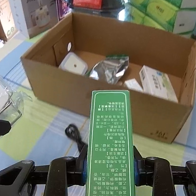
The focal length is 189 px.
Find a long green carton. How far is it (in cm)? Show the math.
Position in the image: (110, 145)
Edge pixels: (88, 146), (133, 145)
Apparent size = sqrt((133 - 88)**2 + (146 - 145)**2) = 45 px
Actual size ~ 2.7 cm
Depth = focal length * actual size / apparent size = 189 * 2.7 / 45 = 11.3 cm
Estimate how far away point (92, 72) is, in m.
0.421
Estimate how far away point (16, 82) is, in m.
0.479
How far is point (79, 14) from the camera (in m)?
0.457
